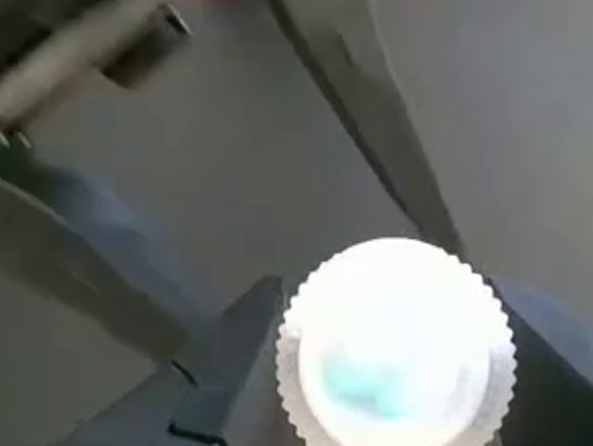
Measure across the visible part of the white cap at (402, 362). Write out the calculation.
True span ≈ 3.2 cm
Endpoints: (278, 362), (515, 362)
Apparent span = 515 − 278 = 237 px
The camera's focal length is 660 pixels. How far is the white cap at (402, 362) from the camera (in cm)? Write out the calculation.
Depth = focal length × true span ÷ apparent span = 660 × 3.2 ÷ 237 = 8.9 cm
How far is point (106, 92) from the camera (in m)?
0.53
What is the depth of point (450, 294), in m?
0.08
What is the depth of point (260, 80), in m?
0.55
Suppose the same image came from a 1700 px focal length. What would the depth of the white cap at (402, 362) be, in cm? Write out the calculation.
Depth = focal length × true span ÷ apparent span = 1700 × 3.2 ÷ 237 = 23.0 cm
